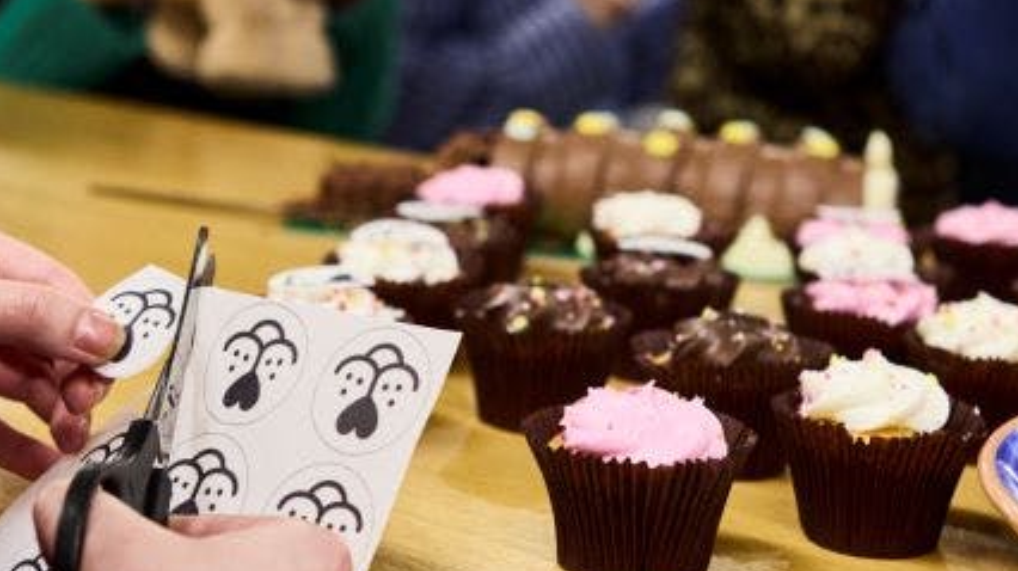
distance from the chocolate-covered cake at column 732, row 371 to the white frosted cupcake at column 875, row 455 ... 0.091 metres
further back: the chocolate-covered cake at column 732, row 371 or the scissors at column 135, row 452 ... The chocolate-covered cake
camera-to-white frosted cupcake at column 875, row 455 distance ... 0.833 metres
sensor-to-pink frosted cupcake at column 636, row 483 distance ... 0.807 metres
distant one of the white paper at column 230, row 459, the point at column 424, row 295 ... The point at column 424, row 295
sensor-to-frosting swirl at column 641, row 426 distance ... 0.825 metres
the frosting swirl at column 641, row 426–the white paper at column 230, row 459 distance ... 0.133 metres
